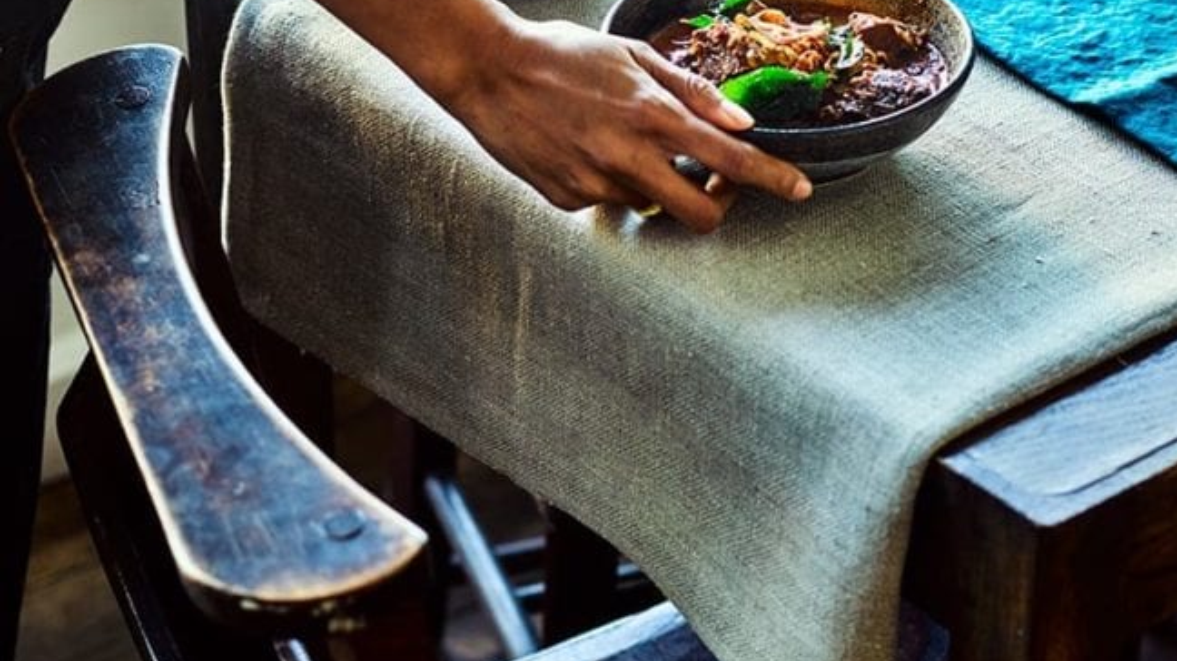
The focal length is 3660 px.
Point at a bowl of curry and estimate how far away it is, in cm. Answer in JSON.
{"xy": [809, 49], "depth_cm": 162.7}
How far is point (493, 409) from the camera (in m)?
1.632
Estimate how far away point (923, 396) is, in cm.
148.6
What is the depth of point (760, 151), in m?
1.562
